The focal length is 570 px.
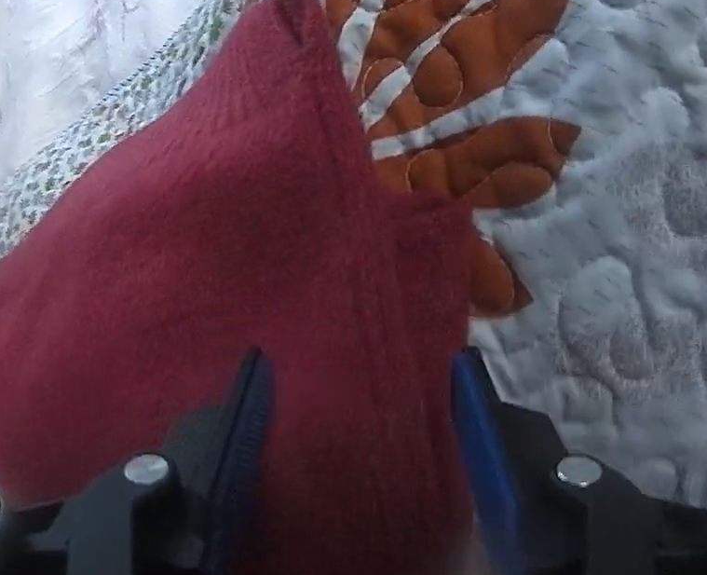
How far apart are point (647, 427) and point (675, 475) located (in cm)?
1.8

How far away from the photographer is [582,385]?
162 millimetres

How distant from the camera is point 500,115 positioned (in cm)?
15.3

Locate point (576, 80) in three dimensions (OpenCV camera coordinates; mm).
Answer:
(60, -54, 138)

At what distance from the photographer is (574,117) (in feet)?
0.47

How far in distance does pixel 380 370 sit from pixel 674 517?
70 mm

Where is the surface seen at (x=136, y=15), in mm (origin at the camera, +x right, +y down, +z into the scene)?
(-274, -332, 622)

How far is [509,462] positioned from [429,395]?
1.88 inches

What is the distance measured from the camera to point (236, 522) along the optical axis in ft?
0.25

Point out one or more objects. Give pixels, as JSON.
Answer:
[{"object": "sweater", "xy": [190, 286]}]

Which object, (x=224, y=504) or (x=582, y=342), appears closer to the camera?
(x=224, y=504)

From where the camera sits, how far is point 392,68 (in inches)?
6.59

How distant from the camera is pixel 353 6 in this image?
0.17 m

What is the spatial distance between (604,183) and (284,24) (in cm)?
11.1

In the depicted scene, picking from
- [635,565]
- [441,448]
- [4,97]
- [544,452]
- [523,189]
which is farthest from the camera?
[4,97]

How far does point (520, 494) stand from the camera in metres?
0.07

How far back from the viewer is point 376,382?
4.85 inches

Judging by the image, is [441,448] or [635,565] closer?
[635,565]
